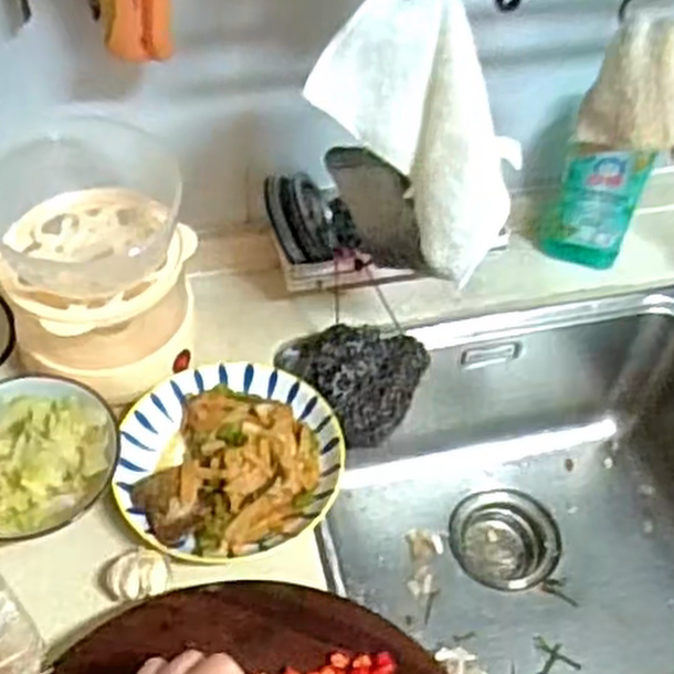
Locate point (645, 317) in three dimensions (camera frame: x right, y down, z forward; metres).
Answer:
(0.301, -0.019, 0.853)

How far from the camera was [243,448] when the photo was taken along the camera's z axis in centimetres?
65.8

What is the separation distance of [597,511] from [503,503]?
103 millimetres

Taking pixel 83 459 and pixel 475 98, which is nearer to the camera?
pixel 475 98

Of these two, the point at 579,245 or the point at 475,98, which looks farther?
the point at 579,245

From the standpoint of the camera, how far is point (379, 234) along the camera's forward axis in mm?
690

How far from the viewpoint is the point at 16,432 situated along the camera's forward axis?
0.67 meters

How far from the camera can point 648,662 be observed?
32.66 inches

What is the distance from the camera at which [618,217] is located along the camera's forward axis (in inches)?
31.98

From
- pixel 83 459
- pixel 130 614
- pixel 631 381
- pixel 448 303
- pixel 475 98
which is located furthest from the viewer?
pixel 631 381

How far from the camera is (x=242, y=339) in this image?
0.78 m

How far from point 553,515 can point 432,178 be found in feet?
1.59

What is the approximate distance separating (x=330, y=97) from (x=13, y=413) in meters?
0.36

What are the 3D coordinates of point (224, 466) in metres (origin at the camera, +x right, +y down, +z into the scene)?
(-0.082, 0.095, 0.648)

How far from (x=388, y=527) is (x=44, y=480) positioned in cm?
37.9

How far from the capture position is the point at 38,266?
0.66m

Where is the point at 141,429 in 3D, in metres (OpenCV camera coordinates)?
(-0.154, 0.073, 0.698)

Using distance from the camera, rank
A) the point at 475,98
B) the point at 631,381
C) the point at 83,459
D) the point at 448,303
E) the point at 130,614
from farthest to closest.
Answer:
the point at 631,381, the point at 448,303, the point at 83,459, the point at 130,614, the point at 475,98

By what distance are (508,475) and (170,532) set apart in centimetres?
43.2

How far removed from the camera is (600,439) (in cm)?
95.3

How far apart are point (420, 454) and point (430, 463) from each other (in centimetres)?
1.5

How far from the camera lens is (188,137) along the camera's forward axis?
72.7 cm

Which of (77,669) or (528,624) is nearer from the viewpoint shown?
(77,669)
